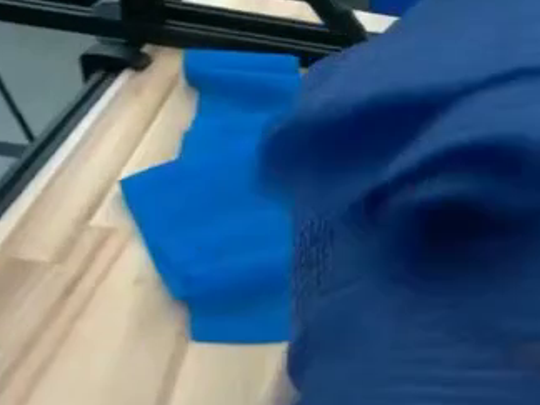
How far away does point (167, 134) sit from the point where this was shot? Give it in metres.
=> 0.459 metres
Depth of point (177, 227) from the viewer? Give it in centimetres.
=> 36.6 centimetres
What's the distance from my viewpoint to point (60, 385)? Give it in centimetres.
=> 28.3 centimetres
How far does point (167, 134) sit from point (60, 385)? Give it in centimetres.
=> 23.0 centimetres
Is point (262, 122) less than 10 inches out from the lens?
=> No
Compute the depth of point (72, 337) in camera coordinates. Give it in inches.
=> 12.0 inches
